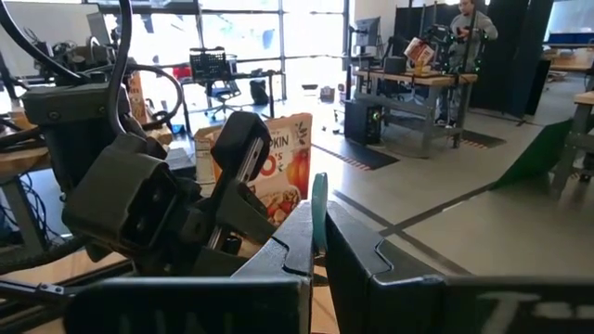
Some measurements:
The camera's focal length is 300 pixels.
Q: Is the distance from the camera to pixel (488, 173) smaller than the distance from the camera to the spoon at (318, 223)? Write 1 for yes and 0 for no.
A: 0
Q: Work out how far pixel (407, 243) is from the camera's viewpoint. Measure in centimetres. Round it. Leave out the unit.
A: 200
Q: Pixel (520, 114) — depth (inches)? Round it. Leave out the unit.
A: 175
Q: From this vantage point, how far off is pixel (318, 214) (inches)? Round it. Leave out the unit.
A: 4
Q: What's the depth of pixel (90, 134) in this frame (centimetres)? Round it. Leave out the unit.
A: 20
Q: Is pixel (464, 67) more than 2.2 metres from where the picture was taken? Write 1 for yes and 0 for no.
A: 1
